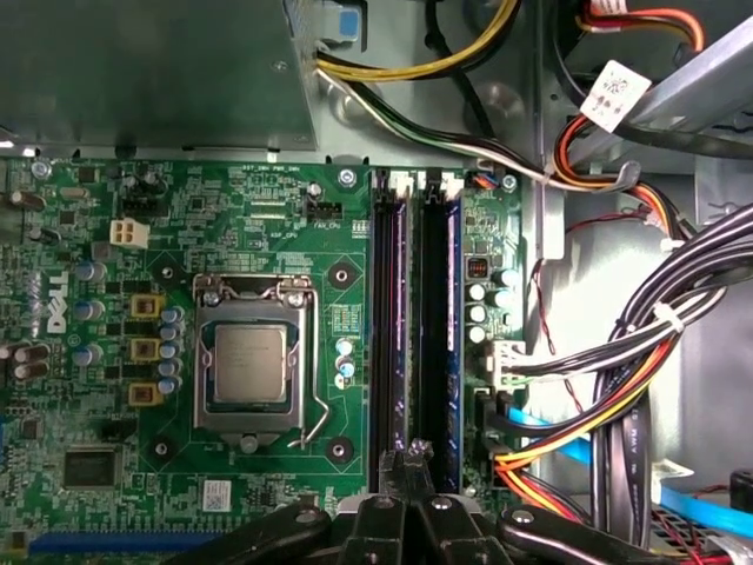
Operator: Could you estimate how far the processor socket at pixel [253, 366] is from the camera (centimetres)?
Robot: ~19.5 centimetres
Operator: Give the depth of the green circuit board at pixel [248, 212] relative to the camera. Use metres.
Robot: ~0.204 metres
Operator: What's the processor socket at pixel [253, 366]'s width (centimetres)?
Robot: ~3.0 centimetres
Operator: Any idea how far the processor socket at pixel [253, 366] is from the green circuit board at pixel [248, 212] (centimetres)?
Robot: ~6.7 centimetres
